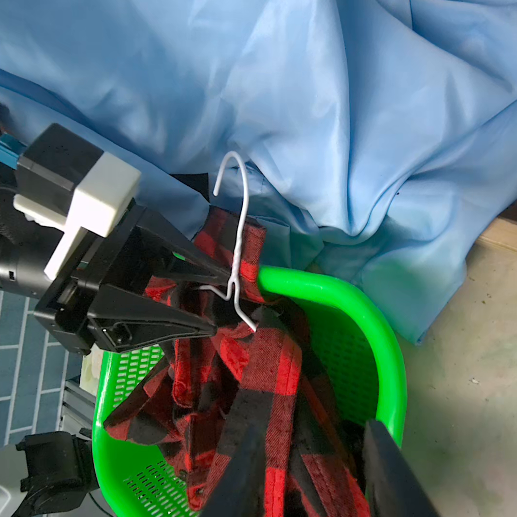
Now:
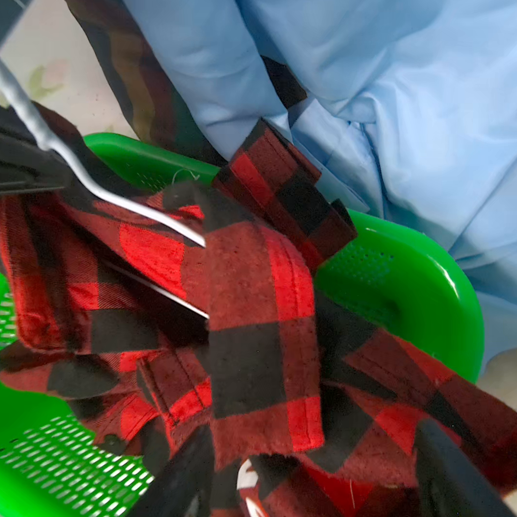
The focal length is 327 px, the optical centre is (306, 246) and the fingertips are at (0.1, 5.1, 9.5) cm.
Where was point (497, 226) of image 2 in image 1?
[369, 182]
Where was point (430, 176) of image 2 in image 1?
[302, 172]
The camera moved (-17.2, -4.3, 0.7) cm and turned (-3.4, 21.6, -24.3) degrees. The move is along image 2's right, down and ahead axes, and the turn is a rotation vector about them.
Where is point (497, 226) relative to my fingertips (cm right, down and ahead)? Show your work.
In image 1: (369, 182)
Lens distortion: small
Without the rotation = (369, 182) rotated by (3.4, -21.6, 24.3) degrees = (273, 169)
Disparity in x = 273 - 497 = -224 px
Pixels from centre = 273 - 306 = -33 px
Depth = (focal length * move right - pixels from centre * move ahead) / disparity = (327 * (-17.2) - (-33) * 0.7) / (-224) = (-5624.4 - (-23.1)) / (-224) = -5601.3 / (-224) = 25.0 cm
Right of the camera = (x - centre x) * depth / focal length = (497 - 306) * 25.0 / 327 = 14.6 cm
Down from the camera = (y - centre y) * depth / focal length = (226 - 246) * 25.0 / 327 = -1.5 cm
Offset = (right, down, depth) - fingertips = (14.6, -1.5, 25.0) - (0.1, 5.1, 9.5) = (14.5, -6.6, 15.5) cm
Between the fingers? no
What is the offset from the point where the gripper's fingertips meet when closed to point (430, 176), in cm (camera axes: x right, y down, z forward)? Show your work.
In image 1: (302, 172)
Lens distortion: small
Without the rotation = (302, 172) rotated by (3.4, -21.6, 24.3) degrees = (214, 125)
Disparity in x = 214 - 430 = -216 px
Pixels from centre = 214 - 306 = -92 px
Depth = (focal length * move right - pixels from centre * move ahead) / disparity = (327 * (-17.2) - (-92) * 0.7) / (-216) = (-5624.4 - (-64.4)) / (-216) = -5560 / (-216) = 25.7 cm
Right of the camera: about 9.8 cm
Down from the camera: about -5.2 cm
Offset = (right, down, depth) - fingertips = (9.8, -5.2, 25.7) - (0.1, 5.1, 9.5) = (9.7, -10.3, 16.2) cm
Between the fingers? no
